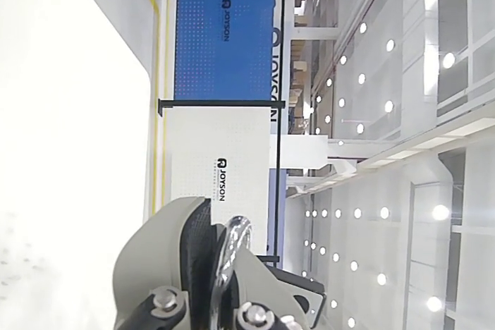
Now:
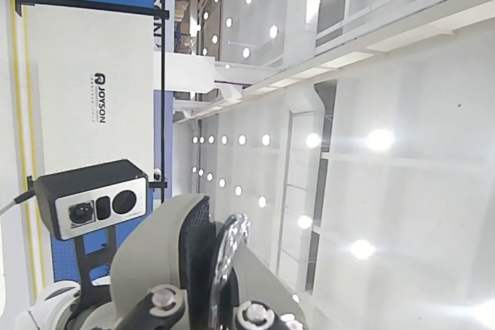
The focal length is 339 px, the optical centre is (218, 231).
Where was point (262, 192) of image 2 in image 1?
[382, 268]
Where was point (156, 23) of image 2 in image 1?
[273, 110]
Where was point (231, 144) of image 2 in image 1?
[346, 217]
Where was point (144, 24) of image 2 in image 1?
[262, 114]
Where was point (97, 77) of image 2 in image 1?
[220, 161]
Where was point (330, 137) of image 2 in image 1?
[461, 209]
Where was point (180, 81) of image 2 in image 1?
[294, 159]
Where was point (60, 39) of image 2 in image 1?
[191, 132]
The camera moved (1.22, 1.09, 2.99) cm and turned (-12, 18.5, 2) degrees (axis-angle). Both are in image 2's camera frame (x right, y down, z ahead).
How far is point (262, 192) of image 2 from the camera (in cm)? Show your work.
Same point in image 1: (382, 268)
Lens distortion: small
With the camera's turn undone = (382, 268) rotated by (12, -18.5, -2) degrees = (261, 193)
Shift in x = 261 - 262 = -1 px, too small to triangulate
Estimated depth ≈ 869.1 cm
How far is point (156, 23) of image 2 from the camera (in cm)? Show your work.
Same point in image 1: (273, 110)
Lens distortion: small
With the camera's turn undone = (273, 110) rotated by (12, -18.5, -2) degrees = (156, 21)
Shift in y = 21 - 23 = -2 px, too small to triangulate
Estimated depth ≈ 280.9 cm
